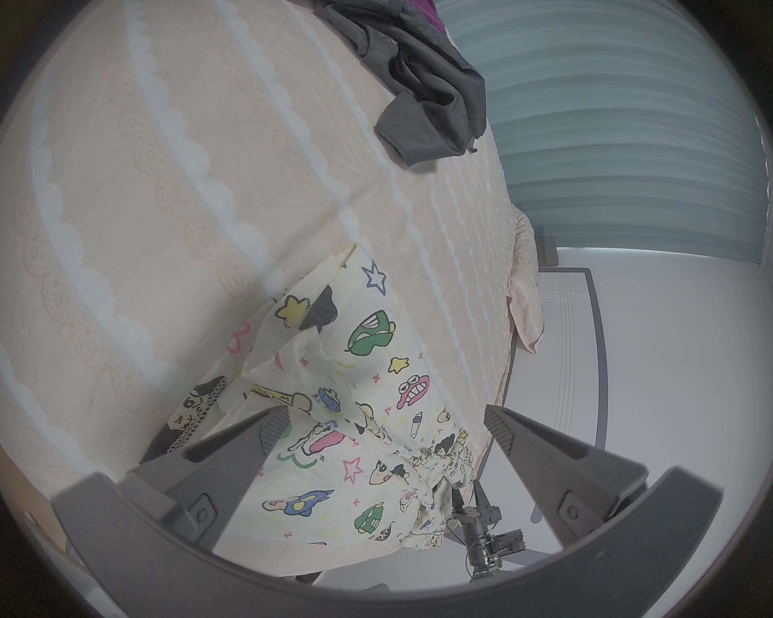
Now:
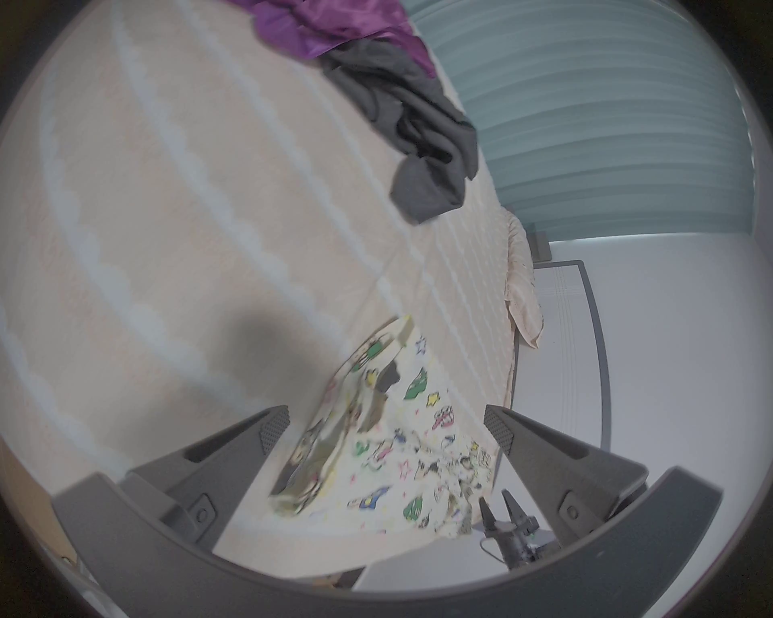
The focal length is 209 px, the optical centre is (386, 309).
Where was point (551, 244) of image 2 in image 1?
[558, 249]
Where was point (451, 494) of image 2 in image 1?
[421, 504]
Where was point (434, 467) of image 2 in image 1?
[399, 471]
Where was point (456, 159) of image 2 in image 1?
[458, 103]
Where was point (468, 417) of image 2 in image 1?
[453, 416]
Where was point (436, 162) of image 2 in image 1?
[435, 106]
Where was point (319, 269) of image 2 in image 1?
[254, 172]
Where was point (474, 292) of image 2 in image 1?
[473, 273]
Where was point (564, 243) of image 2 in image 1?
[572, 250]
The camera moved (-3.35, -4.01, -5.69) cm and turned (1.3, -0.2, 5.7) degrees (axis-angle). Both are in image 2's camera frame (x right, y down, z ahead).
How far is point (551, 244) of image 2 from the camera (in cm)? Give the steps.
In image 1: (558, 249)
Lens distortion: too large to triangulate
Estimated depth ≈ 127.3 cm
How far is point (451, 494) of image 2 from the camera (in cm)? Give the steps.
In image 1: (421, 504)
Lens distortion: too large to triangulate
Estimated depth ≈ 30.4 cm
